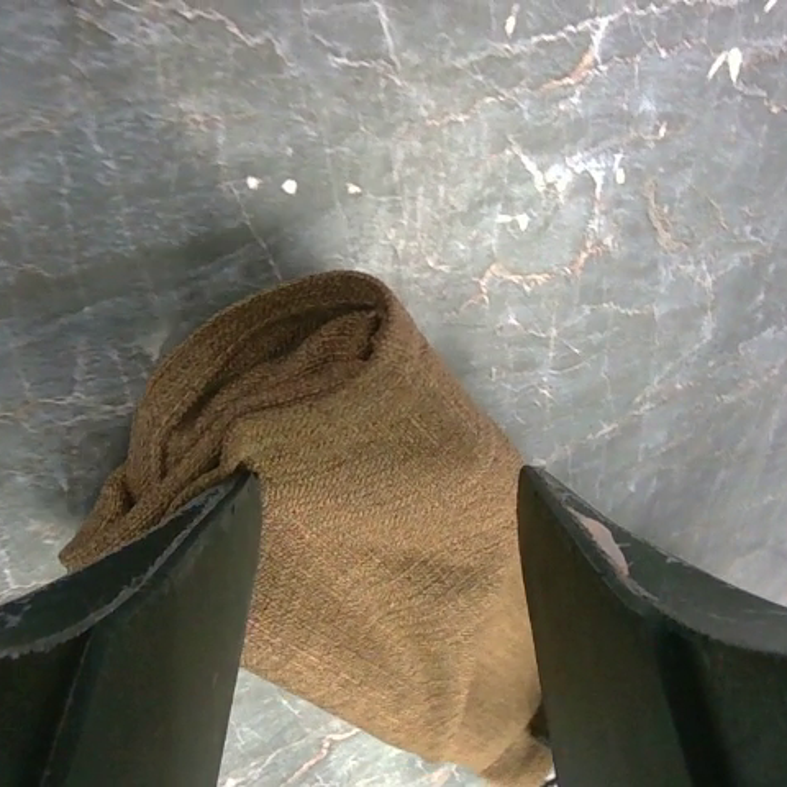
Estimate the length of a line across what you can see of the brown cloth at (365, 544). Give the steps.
Real size ~ 8.9 cm
Endpoints: (289, 689), (454, 377)
Apparent size = sqrt((454 - 289)**2 + (689 - 377)**2) = 353 px
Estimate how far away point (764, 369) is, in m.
0.268
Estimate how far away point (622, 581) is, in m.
0.086
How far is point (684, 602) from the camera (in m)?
0.079
